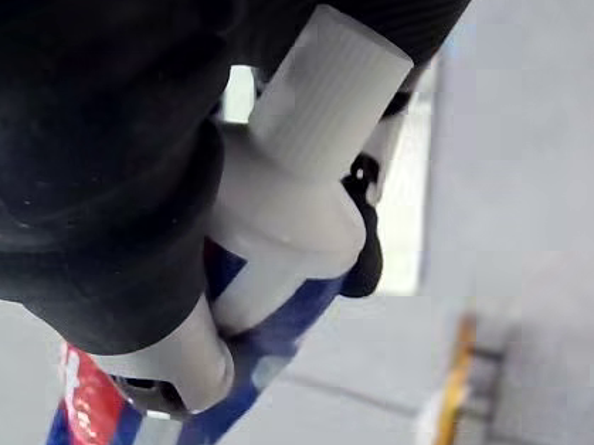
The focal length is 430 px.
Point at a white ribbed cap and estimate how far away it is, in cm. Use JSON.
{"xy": [314, 118], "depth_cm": 8.8}
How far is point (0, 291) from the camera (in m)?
0.070
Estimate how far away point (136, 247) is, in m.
0.067
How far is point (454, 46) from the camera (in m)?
0.361
